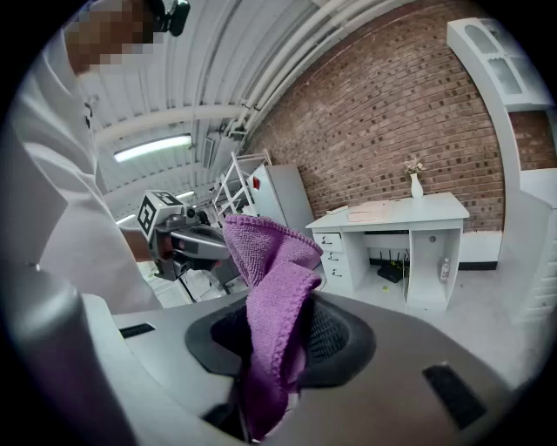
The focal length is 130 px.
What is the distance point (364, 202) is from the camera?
1.335 meters

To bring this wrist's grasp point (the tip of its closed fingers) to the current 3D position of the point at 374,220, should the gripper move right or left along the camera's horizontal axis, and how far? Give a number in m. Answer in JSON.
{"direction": "right", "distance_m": 0.659}

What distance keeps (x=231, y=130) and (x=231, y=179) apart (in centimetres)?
96.4

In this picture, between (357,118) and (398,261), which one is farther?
(398,261)

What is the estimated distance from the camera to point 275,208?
5.341ft

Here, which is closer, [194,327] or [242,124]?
[194,327]

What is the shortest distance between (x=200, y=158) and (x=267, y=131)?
2.153m

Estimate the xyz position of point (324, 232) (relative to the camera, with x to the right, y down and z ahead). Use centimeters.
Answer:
(42.5, 7.7, 121.1)

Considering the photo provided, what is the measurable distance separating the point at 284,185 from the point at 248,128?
4.769ft

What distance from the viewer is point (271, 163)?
218.3 centimetres

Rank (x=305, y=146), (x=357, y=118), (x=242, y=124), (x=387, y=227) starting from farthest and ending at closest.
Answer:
(x=242, y=124)
(x=305, y=146)
(x=357, y=118)
(x=387, y=227)

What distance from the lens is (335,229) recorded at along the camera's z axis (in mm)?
1103

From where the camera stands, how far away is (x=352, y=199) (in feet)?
4.711

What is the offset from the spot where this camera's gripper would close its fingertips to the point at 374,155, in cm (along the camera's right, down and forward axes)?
(95.7, -74.1, 94.6)

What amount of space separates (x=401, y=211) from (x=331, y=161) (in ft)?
3.308

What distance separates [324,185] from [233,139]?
6.827 ft

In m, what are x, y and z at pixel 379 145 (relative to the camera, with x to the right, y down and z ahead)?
(0.968, -0.763, 0.982)

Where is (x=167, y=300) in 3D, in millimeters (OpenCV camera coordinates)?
(-1559, 1056, 1326)

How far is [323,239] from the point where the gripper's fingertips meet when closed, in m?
1.236

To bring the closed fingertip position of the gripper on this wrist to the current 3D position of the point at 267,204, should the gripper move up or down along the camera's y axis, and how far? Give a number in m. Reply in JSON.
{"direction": "up", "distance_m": 0.317}

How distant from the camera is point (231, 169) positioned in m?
2.067

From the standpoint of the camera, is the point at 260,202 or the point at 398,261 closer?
the point at 398,261

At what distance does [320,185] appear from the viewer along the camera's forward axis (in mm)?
1711

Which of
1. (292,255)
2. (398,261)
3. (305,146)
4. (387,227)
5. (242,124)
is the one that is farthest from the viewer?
(242,124)

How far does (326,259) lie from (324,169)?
111.3 cm

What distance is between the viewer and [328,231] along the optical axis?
1.169 m

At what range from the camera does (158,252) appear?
16.7 centimetres
